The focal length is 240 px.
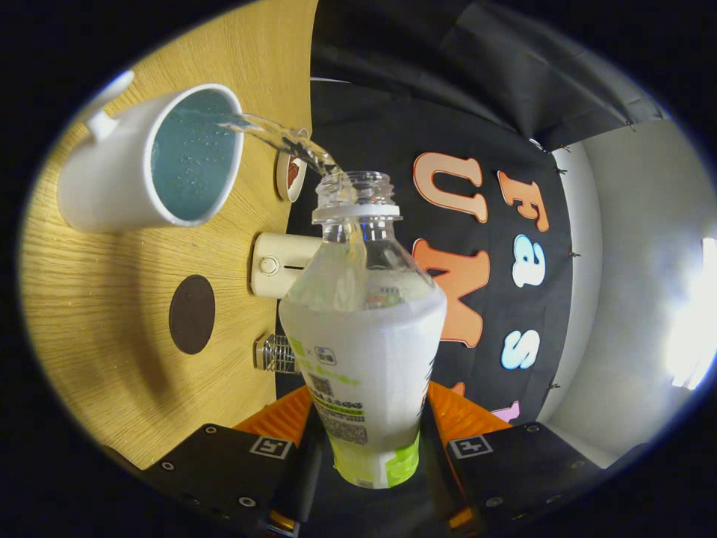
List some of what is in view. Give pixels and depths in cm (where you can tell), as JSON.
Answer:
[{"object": "wooden table", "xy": [106, 359]}, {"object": "white mug", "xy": [147, 161]}, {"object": "round button", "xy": [267, 265], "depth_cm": 36.6}, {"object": "dark round coaster", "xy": [192, 314], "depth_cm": 20.8}, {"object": "clear plastic bottle", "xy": [367, 329]}]

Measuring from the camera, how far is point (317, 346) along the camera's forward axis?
0.073m

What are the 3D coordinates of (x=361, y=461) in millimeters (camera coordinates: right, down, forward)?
(-1, 120, 93)

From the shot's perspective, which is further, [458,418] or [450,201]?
[450,201]

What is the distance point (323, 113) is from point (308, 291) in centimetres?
93.8

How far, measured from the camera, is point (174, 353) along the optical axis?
6.59 inches

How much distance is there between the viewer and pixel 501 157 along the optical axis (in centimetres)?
85.0

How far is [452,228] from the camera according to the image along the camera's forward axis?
2.403 ft

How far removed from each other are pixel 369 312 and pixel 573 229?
1.539 meters

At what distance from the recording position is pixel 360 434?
85mm

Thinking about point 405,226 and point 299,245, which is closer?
point 299,245

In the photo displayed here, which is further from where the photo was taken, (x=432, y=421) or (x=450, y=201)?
(x=450, y=201)

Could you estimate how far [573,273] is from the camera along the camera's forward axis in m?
0.942

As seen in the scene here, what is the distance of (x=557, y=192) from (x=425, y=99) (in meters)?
0.912

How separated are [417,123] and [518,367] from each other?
3.910 feet

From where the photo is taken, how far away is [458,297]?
70.3 cm

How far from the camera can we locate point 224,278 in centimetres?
28.7

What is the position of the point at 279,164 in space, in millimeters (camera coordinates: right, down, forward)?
(-147, -220, 397)
